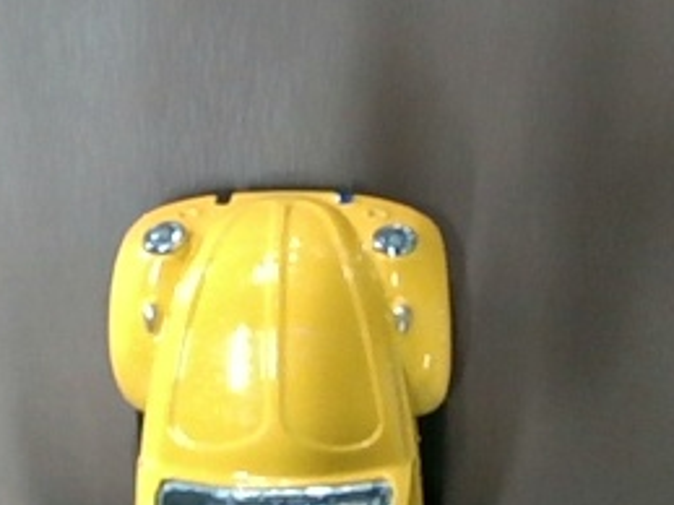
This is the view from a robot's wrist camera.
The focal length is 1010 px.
From where the picture was taken, the car @ (282, 459) is about 12.8 cm away.
The point at (308, 475) and the car @ (282, 459) are 0.4 cm apart.
Of the point at (594, 467) and the point at (337, 256), nearest the camera position is the point at (337, 256).
From the point at (594, 467) to the point at (480, 360) it is 2.4 cm.
The image puts the point at (586, 396) at a depth of 15.2 cm.
The z-distance from the camera to the point at (480, 360) is 15.2 cm.
The point at (199, 256) lies at roughly 13.7 cm from the camera.
